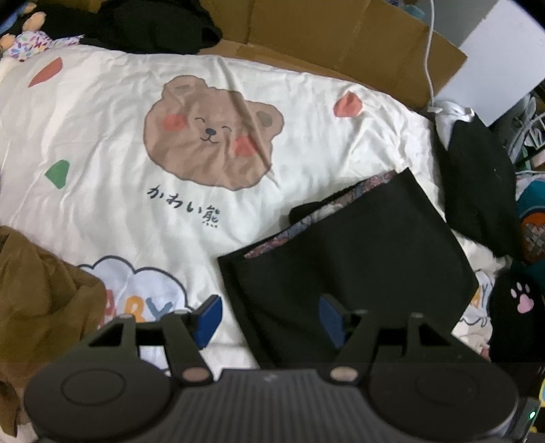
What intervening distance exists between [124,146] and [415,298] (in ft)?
1.424

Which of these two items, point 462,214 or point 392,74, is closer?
point 462,214

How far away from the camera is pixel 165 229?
26.9 cm

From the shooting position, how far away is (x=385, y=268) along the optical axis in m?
0.283

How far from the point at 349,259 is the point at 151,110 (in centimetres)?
34.1

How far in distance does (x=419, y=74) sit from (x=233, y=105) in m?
0.395

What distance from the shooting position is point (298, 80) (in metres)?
0.383

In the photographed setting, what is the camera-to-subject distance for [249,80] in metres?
0.357

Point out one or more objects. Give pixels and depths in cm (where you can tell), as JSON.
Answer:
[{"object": "plush toy", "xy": [24, 41]}, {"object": "cream sheet", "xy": [112, 112], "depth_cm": 29.2}, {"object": "brown bear", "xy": [211, 136], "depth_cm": 31.4}, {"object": "white bear-print bedsheet", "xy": [136, 143], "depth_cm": 28.8}, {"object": "white cable", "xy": [426, 61]}, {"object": "cloud", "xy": [136, 283], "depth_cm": 24.6}]

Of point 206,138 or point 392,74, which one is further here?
point 392,74

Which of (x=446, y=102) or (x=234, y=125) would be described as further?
(x=446, y=102)

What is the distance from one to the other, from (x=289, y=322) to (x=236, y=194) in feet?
0.528

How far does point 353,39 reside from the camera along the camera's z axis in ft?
1.180

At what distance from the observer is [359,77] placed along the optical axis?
0.442m

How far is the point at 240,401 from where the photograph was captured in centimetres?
4.9

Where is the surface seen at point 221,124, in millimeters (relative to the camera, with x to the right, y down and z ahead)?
(-68, -163, 323)

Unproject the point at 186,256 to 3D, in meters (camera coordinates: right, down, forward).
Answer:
(-0.093, 0.018, 0.268)

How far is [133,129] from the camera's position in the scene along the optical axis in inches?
11.51
